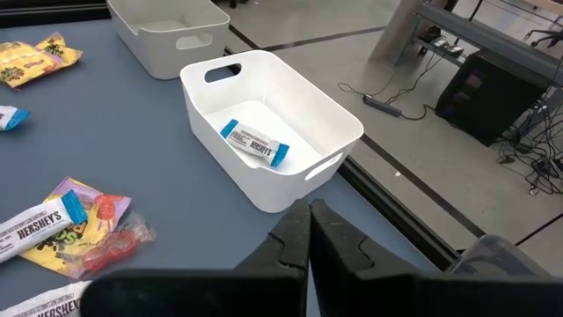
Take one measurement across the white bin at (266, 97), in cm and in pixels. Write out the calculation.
Actual span ≈ 15.1 cm
Opposite edges: (216, 158), (306, 80)
Span in pixels = sqrt((306 - 216)^2 + (158 - 80)^2) = 119 px
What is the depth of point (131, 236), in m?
0.263
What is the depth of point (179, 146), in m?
0.354
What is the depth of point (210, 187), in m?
0.325
